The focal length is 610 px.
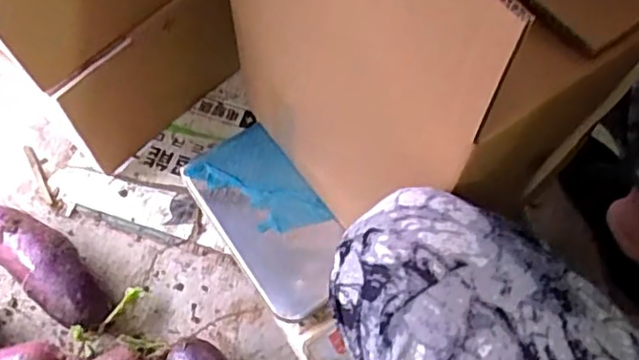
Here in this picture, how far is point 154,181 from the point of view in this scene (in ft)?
2.61

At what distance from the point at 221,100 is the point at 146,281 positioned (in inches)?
10.73

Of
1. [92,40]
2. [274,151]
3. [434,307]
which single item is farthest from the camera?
[274,151]

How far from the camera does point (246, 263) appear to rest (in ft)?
2.12

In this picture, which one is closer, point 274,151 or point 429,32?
point 429,32

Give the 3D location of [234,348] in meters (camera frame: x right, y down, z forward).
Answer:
(-0.099, 0.193, 0.701)

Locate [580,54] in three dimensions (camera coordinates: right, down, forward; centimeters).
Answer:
(16.4, -7.9, 38.0)

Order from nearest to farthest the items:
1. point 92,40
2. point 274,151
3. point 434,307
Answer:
point 434,307, point 92,40, point 274,151

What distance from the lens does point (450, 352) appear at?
33.1cm

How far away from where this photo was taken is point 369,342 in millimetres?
357

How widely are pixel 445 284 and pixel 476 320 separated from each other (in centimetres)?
2.5

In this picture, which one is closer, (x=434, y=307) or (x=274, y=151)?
(x=434, y=307)

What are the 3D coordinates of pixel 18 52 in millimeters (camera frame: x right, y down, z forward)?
(-285, -121, 572)

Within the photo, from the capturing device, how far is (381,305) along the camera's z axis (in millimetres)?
344

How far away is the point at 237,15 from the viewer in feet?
1.92

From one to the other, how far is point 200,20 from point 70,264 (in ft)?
1.03

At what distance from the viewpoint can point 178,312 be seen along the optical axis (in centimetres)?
72.3

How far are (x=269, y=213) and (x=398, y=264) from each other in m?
0.34

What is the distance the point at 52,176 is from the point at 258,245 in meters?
0.33

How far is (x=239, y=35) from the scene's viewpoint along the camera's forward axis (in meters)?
0.61

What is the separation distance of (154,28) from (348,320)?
1.445 feet

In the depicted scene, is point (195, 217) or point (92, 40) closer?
point (92, 40)

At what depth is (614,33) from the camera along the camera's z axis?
15.19 inches
